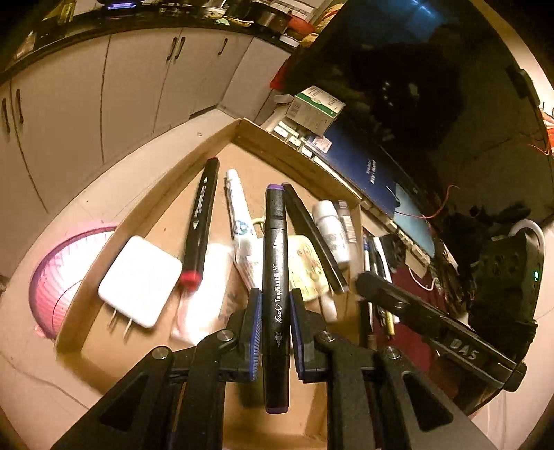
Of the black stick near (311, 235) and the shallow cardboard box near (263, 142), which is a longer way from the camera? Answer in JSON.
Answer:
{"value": "shallow cardboard box"}
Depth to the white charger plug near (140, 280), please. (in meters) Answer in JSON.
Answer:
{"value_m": 0.113}
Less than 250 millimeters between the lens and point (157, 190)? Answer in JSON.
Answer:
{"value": true}
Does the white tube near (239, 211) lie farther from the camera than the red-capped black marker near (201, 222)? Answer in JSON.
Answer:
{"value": true}
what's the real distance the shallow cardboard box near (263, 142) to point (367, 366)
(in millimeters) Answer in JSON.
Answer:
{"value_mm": 260}
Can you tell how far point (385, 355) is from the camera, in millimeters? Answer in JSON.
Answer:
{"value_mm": 63}
